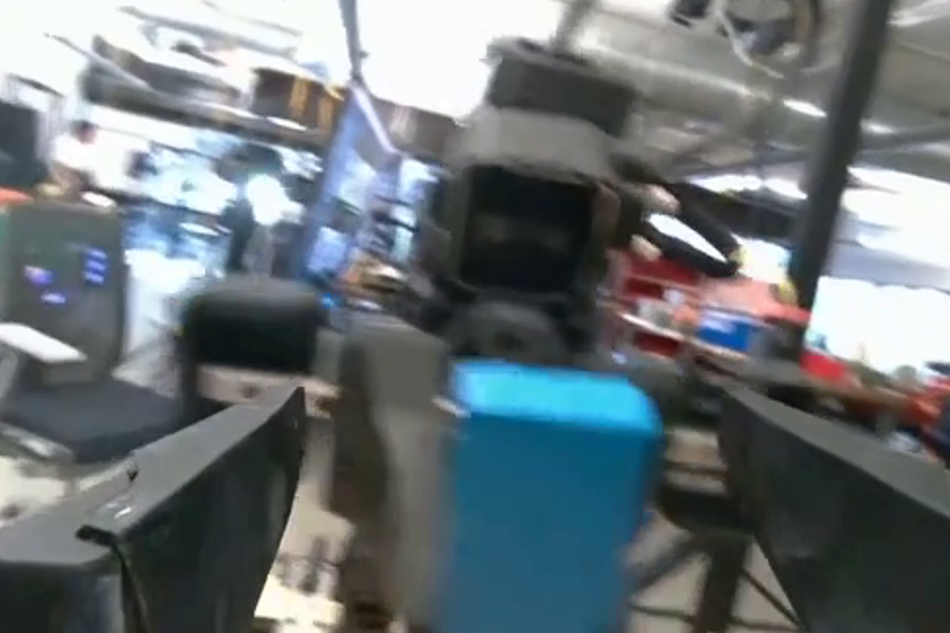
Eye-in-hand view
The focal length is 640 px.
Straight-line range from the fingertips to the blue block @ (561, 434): 1.5 cm.
